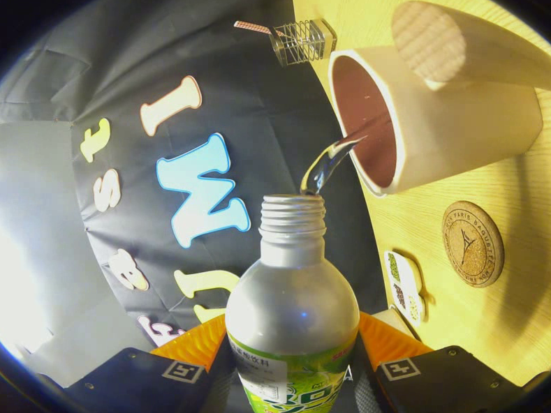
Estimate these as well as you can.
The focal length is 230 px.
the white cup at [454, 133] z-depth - 0.054 meters
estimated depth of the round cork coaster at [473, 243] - 0.133 meters
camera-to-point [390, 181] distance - 0.084 meters
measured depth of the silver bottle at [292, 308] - 0.082 meters
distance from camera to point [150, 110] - 0.702 meters
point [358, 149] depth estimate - 0.113 meters
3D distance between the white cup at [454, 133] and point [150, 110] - 0.927 meters
